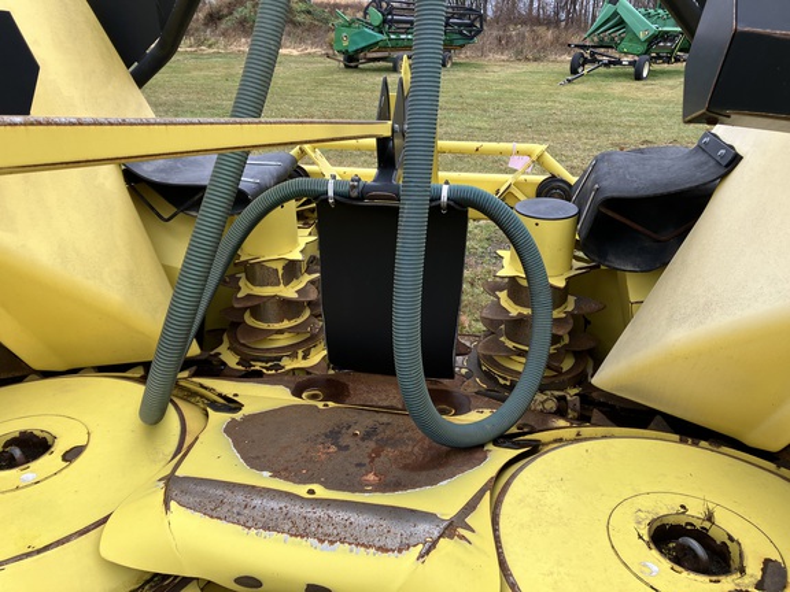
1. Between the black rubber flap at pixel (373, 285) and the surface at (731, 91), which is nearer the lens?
surface at (731, 91)
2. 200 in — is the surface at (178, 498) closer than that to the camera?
yes
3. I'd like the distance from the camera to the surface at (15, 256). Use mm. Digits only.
2167
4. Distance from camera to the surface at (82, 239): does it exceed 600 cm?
no
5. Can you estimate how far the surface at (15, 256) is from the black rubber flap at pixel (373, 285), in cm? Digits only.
83.3
